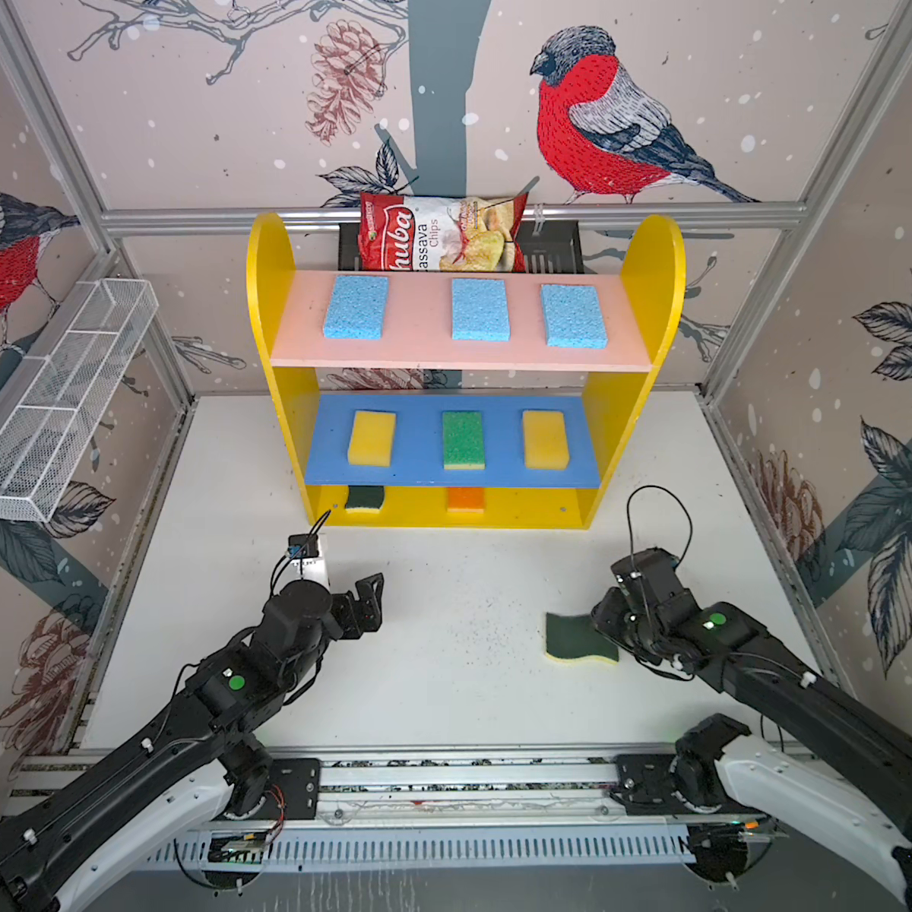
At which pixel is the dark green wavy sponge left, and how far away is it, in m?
(359, 495), 1.027 m
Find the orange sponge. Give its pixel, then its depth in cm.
(460, 499), 102.5 cm
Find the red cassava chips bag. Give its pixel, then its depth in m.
(397, 232), 0.881 m
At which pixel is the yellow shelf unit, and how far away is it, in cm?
(420, 400), 127.1 cm
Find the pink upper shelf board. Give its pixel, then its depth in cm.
(418, 334), 74.0 cm
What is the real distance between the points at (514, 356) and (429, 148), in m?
0.421
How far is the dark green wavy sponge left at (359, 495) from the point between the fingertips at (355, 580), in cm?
24.2
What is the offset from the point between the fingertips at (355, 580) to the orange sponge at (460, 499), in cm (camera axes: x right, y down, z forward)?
17.1, -9.4, 21.8
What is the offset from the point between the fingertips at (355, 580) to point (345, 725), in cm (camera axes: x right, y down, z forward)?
-1.5, 21.4, 0.4
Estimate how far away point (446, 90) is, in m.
0.839
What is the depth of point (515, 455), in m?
0.937
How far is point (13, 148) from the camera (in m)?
0.781
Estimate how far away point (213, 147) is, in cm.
88.2
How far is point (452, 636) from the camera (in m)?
0.883
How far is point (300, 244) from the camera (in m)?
1.012
